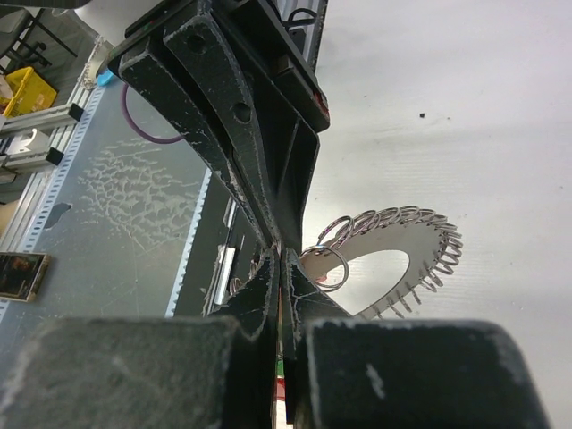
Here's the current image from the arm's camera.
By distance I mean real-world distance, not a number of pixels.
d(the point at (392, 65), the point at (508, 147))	0.180 m
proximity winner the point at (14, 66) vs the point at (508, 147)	the point at (508, 147)
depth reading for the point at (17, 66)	2.977 m
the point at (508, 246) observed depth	0.309 m
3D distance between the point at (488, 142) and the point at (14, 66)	3.835 m
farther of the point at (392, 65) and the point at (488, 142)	the point at (392, 65)
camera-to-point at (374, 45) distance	0.471 m
